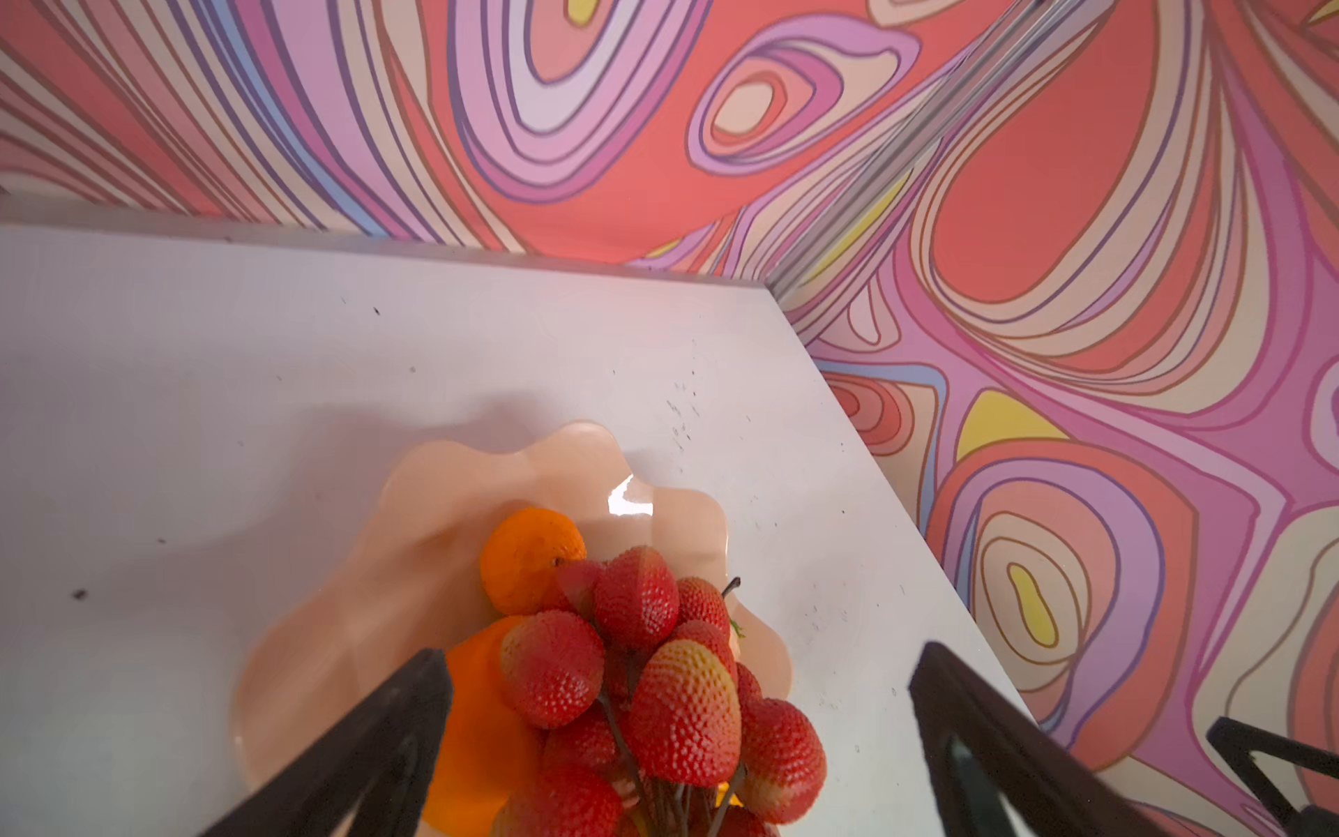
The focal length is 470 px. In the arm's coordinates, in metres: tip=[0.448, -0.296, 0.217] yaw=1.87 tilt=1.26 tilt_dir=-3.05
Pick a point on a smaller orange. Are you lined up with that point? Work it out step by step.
Smaller orange: at (532, 559)
Going straight down, the gripper lands at: (473, 771)
Error right in the image: about 0.011 m
Error up in the image: about 0.087 m
Image right, in the arm's axes = (cos(yaw), sin(yaw)) = (cos(1.87), sin(1.87)) = (-0.295, 0.956)
Image up, in the arm's axes = (-sin(yaw), cos(yaw)) = (-0.956, -0.295)
Move = error right * image right + error up * image up = 0.011 * (-0.295, 0.956) + 0.087 * (-0.956, -0.295) = (-0.086, -0.015) m
Target = tip + move = (0.448, -0.296) + (-0.086, -0.015) = (0.362, -0.311) m
Distance to move = sqrt((-0.086)^2 + (-0.015)^2) = 0.087 m
Lined up (within 0.02 m)? 0.087 >= 0.02, so no
